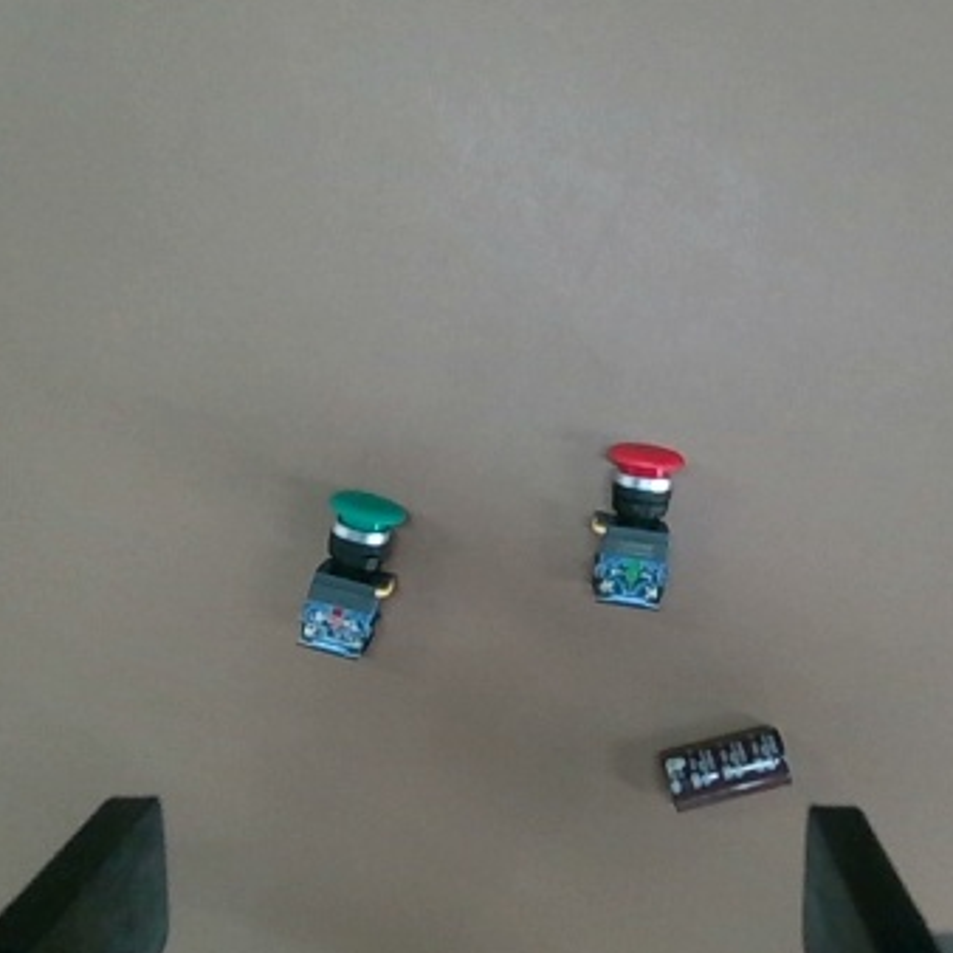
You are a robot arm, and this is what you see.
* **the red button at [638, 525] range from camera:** 54.2 centimetres
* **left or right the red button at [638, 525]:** right
